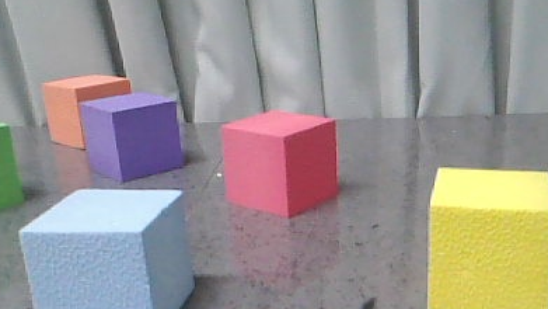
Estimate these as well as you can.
Should a rope on the yellow cube seen at (494, 217) be pulled leftwards to centre it in the frame?
Yes

To tow the top block seen at (278, 152) farther from the yellow cube seen at (494, 217), which way should the robot drag it, left or right?
Left

